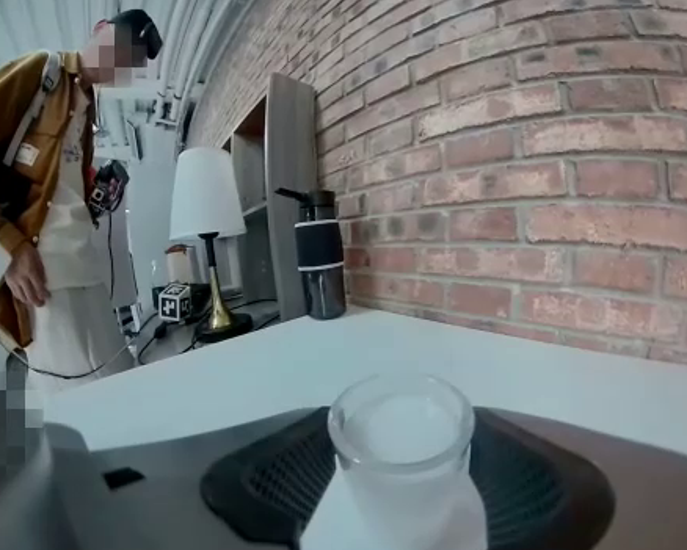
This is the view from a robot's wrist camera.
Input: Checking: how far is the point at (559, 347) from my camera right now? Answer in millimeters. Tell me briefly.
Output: About 229 millimetres from the camera.
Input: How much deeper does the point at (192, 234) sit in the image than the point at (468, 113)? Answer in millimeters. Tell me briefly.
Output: 123 millimetres farther.
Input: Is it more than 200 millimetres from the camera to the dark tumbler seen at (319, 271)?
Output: Yes.
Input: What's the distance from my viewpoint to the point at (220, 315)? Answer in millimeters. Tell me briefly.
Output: Close to 498 millimetres.
